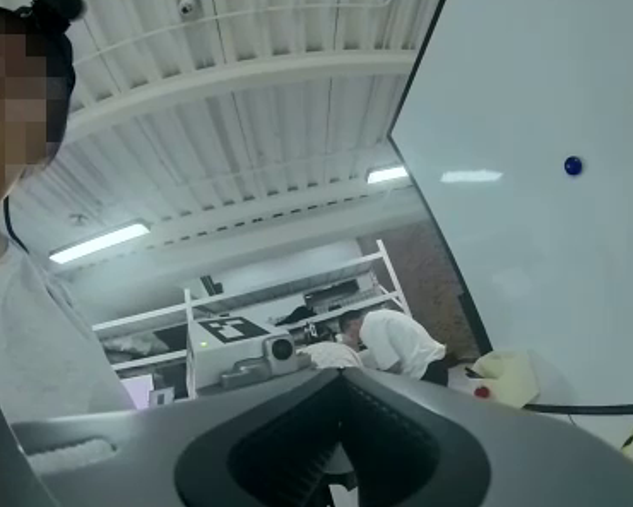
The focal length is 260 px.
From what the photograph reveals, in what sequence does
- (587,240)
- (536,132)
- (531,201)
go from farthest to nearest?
(531,201) > (536,132) > (587,240)

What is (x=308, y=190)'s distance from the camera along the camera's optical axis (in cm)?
271.6

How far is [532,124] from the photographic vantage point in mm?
306

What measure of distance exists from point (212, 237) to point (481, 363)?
2823mm

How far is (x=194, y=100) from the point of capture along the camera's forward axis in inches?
53.46

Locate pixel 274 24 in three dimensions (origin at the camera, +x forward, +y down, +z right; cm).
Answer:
(121.4, -132.1, -28.2)

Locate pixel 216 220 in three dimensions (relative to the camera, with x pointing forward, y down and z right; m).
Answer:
(2.599, -0.337, -1.030)

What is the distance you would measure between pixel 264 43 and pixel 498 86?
149.4cm

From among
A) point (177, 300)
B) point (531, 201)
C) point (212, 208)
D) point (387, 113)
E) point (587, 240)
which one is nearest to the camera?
point (587, 240)

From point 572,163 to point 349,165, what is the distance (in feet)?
7.92

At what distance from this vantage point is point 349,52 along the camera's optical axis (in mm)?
1428

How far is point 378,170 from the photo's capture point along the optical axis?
2.04 m

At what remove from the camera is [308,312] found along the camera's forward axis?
2329mm

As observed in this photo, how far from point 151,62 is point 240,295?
1.89m

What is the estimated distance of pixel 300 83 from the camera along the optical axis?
158.5 cm

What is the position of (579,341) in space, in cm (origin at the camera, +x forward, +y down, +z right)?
(29.7, 15.6, 43.9)

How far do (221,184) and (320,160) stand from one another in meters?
0.95

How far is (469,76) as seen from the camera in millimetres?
399

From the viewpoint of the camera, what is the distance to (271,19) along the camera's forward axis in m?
1.18

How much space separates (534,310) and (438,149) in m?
0.43

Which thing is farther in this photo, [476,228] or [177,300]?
[177,300]

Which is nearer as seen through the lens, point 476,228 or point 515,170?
point 515,170
